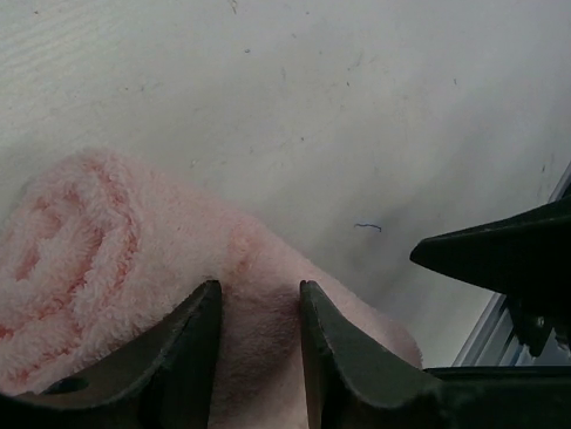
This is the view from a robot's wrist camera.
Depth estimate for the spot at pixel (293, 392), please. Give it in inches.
6.0 inches
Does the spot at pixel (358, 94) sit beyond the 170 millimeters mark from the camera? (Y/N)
Y
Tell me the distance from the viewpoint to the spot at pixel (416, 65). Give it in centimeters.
28.4 centimeters
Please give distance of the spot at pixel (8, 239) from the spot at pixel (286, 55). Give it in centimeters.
14.1 centimeters
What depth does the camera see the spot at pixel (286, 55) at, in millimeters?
215 millimeters
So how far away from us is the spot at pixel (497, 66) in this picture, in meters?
0.356 meters
